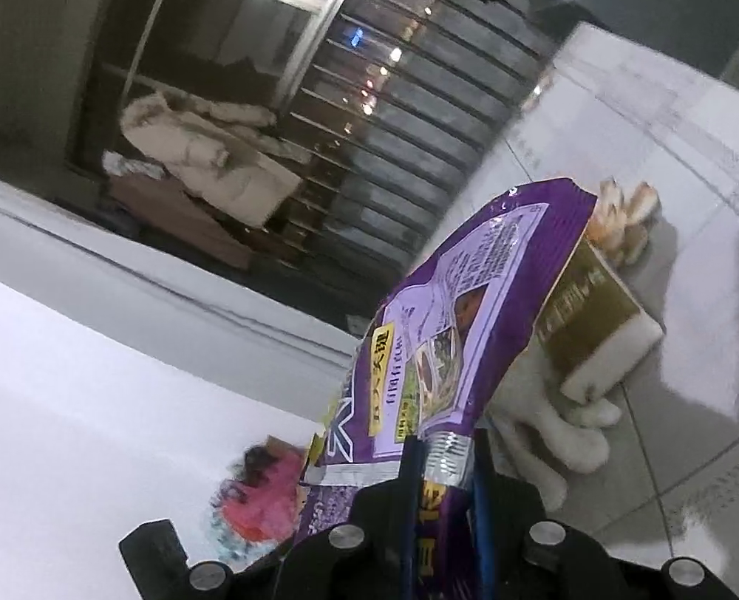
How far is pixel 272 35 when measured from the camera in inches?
83.12

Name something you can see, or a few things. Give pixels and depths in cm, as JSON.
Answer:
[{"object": "gold-and-white box", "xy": [595, 323], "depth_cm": 18.6}]

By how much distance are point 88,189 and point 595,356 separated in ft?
9.970

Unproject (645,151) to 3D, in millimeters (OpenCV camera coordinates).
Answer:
(167, -98, 232)

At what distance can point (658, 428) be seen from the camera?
155 millimetres

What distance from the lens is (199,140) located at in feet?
5.750

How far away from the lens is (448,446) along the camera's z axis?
0.095 metres

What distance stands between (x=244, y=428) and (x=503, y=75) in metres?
2.072

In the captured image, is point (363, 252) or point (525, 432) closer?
point (525, 432)

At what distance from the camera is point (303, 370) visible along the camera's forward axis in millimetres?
1583

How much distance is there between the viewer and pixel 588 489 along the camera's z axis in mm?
177

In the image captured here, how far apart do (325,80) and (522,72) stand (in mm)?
1034

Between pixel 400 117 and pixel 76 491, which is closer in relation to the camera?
pixel 76 491

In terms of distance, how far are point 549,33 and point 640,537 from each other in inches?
49.60

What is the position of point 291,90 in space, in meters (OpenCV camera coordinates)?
(-0.449, -1.116, 2.211)

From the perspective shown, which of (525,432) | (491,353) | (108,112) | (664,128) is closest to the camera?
(491,353)

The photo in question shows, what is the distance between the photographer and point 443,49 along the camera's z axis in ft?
6.793

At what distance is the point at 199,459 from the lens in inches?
62.40
